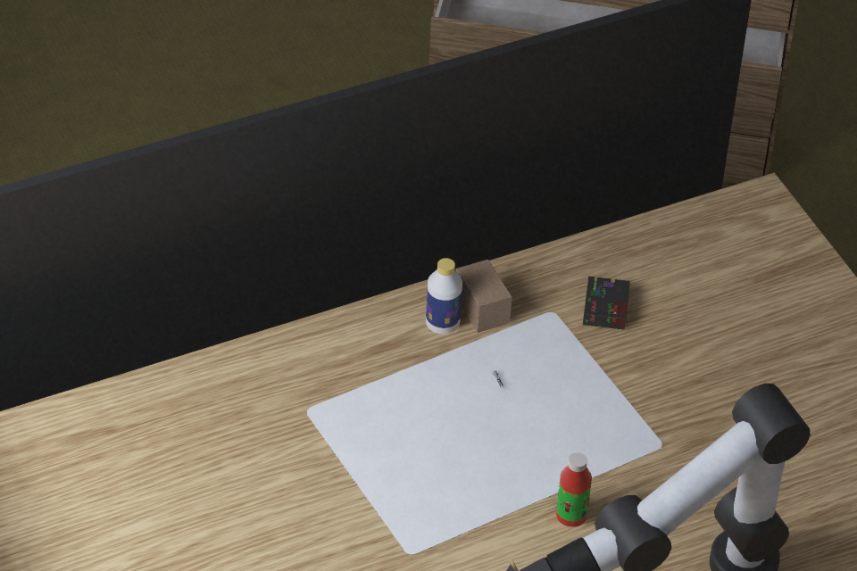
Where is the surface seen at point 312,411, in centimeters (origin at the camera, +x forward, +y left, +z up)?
(466.1, 19.8, -21.5)

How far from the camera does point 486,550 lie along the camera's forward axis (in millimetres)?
4467

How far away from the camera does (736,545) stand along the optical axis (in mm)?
4369

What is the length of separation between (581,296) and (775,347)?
0.354 meters

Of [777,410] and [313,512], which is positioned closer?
[777,410]

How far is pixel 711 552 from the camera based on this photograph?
444.5 cm

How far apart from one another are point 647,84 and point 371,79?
1.658 meters

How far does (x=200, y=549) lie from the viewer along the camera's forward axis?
444.8 cm

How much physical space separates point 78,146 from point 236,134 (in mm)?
1809

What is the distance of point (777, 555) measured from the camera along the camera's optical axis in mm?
4439

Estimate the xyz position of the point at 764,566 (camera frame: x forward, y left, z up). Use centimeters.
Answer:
(442.1, -54.1, -45.4)

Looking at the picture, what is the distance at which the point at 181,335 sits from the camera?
4.979 meters

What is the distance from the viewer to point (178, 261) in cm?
484.2

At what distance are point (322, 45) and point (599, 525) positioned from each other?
2.711 meters

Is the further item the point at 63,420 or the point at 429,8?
the point at 429,8

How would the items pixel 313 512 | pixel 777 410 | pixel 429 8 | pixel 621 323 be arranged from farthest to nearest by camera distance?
pixel 429 8 → pixel 621 323 → pixel 313 512 → pixel 777 410

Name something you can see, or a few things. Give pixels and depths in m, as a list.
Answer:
- box (606, 302): 4.827 m

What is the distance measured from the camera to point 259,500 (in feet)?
14.844
